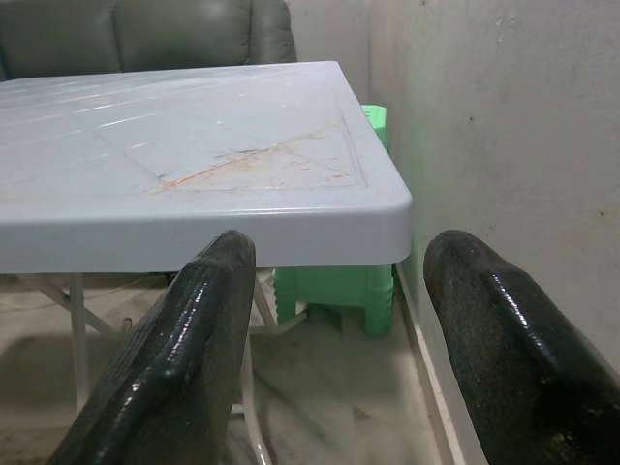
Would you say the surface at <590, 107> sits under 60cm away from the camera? Yes
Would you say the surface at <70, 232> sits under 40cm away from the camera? Yes
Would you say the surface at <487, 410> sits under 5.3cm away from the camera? No
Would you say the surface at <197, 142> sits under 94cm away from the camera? Yes
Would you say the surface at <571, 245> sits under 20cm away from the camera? No
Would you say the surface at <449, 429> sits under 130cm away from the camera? Yes
